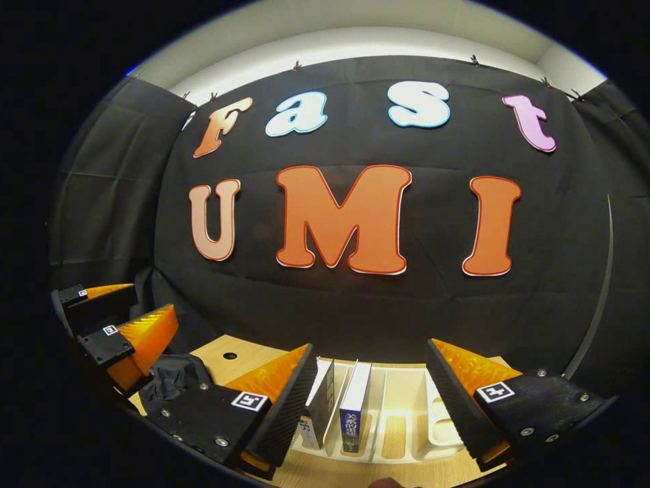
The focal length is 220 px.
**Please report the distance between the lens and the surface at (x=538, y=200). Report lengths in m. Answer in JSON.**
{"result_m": 0.368}

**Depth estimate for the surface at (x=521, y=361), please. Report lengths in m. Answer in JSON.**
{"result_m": 0.434}

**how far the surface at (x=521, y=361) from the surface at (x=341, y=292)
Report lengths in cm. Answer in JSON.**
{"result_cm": 77.1}

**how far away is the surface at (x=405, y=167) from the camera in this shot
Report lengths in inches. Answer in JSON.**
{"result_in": 18.7}

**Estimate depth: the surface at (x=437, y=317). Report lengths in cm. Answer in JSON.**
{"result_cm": 51.6}

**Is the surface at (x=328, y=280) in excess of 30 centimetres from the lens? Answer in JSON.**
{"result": true}

